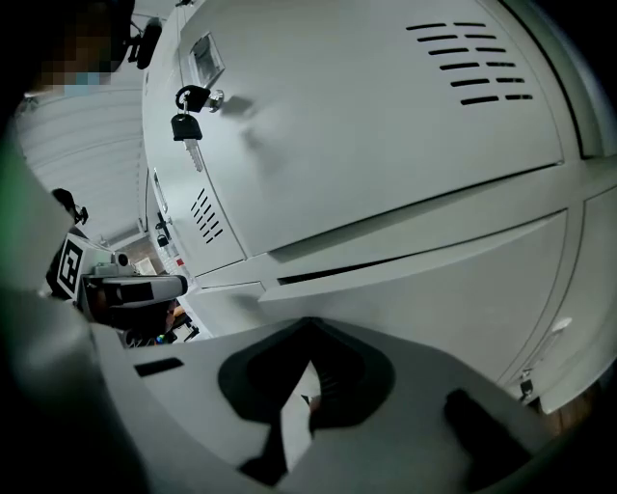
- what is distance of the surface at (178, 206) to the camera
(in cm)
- 20.5 centimeters
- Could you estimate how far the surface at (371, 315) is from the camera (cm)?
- 10.2 centimeters
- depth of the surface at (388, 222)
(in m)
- 0.083 meters
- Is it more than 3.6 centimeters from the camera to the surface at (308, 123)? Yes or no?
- yes
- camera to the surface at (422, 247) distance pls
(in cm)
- 7.9 centimeters
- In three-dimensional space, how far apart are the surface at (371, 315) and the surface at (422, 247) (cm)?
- 6.3 centimeters
